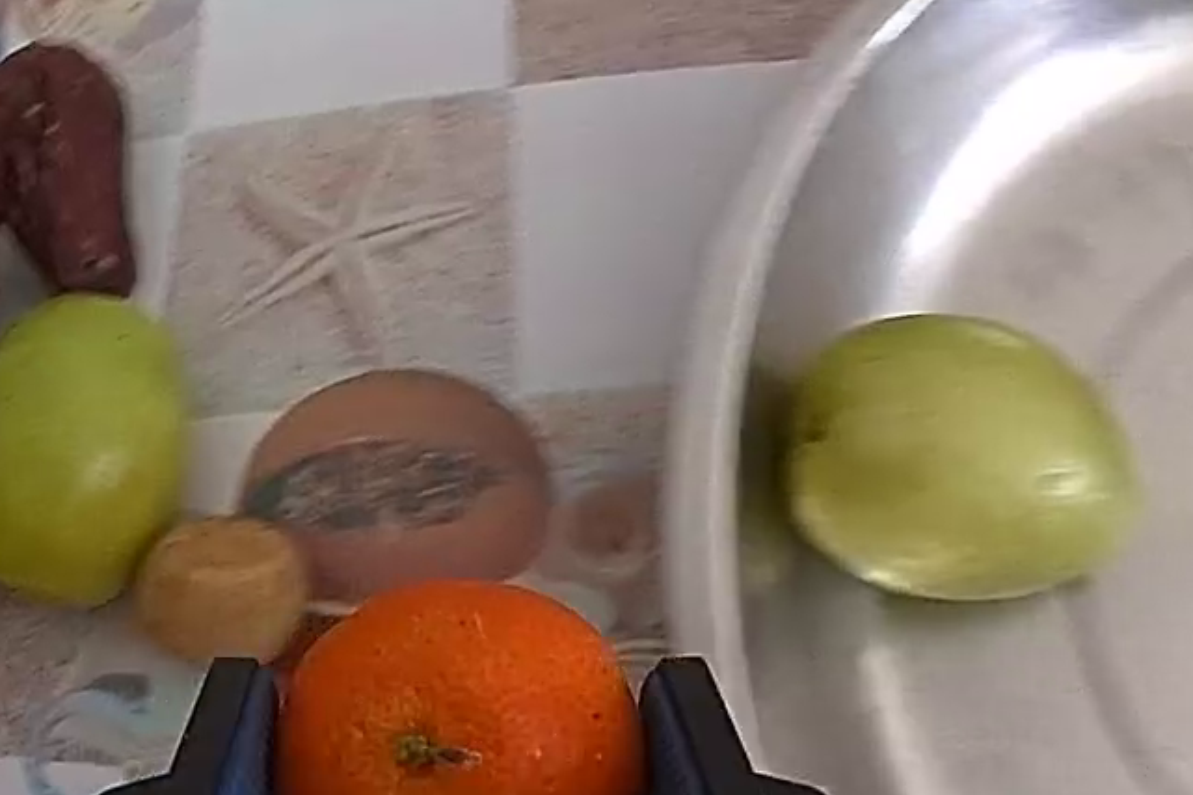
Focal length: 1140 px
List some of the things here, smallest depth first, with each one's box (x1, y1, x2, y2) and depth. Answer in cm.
- green fruit: [784, 315, 1139, 600]; 12.7 cm
- small brown fruit: [134, 518, 307, 661]; 15.9 cm

